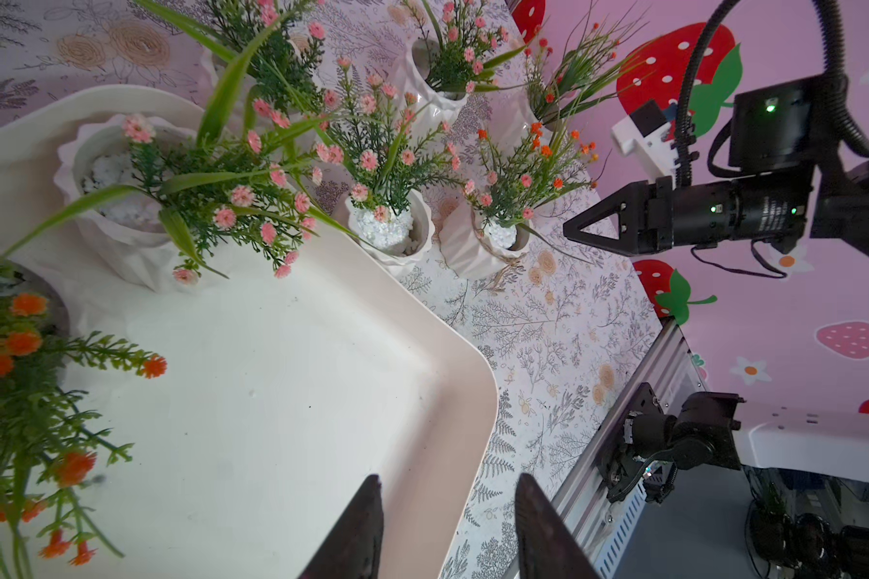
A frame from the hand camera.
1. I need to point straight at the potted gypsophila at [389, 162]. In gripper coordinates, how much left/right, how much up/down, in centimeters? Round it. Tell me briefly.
You'd move 4 centimeters left and 7 centimeters up.
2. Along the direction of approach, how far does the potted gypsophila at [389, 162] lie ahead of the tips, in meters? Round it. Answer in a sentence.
The forward offset of the potted gypsophila at [389, 162] from the gripper's fingertips along the gripper's axis is 0.17 meters.
